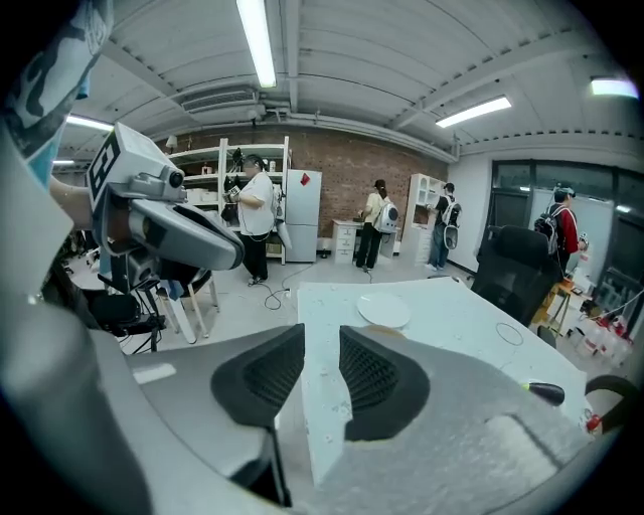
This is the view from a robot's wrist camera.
Can you tell if the spot at (x=398, y=221) is closer to the camera than the spot at (x=343, y=251)? (yes/no)
Answer:
no
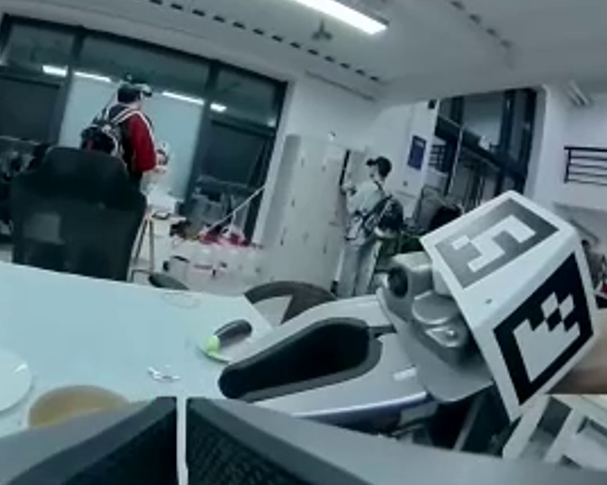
Can you tell if the spot at (x=191, y=121) is closer to the camera than the spot at (x=195, y=386)? (yes/no)
Answer:
no
